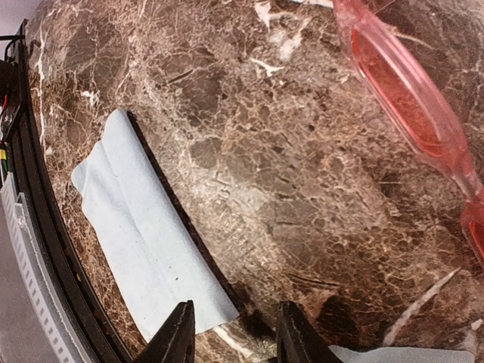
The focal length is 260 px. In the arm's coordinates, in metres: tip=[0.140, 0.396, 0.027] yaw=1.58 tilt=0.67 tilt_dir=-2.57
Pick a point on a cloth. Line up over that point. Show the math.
Cloth: pixel (160, 270)
Spot straight below the gripper: (251, 300)
Error right in the image: about -0.050 m
Error up in the image: about 0.008 m
Image right, in the arm's axes = (cos(yaw), sin(yaw)) = (cos(1.58), sin(1.58)) = (-0.009, 1.000)
Image up, in the arm's axes = (-sin(yaw), cos(yaw)) = (-1.000, -0.009)
Move = error right * image right + error up * image up = -0.050 * (-0.009, 1.000) + 0.008 * (-1.000, -0.009) = (-0.008, -0.050) m
New position = tip + move = (0.140, 0.396) + (-0.008, -0.050) = (0.132, 0.346) m
Distance to move = sqrt((-0.008)^2 + (-0.050)^2) = 0.051 m
Lined up already (within 0.02 m)? 0.051 >= 0.02, so no
